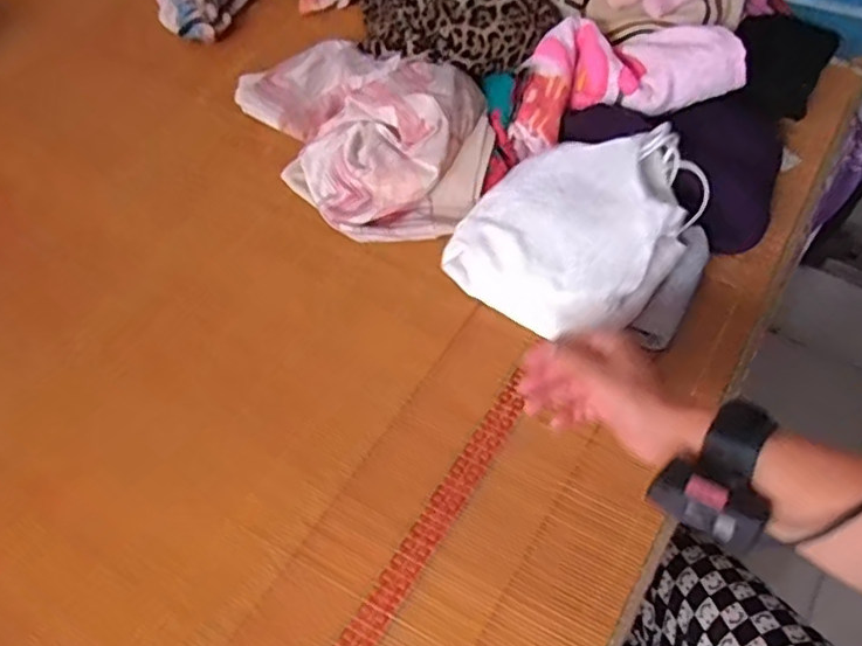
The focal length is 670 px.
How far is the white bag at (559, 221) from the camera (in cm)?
63.4
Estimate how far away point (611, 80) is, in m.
0.66
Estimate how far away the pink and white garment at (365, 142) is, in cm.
69.3
